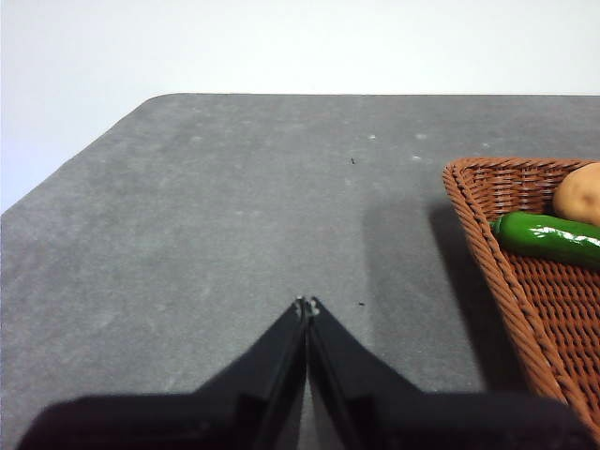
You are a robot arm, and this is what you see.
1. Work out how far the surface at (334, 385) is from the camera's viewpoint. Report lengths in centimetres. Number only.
8.3
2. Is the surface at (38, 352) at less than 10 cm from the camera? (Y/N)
N
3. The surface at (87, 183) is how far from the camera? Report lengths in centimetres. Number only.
46.4
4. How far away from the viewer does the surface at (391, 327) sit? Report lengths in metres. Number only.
0.285
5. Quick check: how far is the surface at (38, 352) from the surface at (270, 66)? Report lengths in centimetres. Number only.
58.2
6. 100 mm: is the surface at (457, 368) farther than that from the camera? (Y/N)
Y
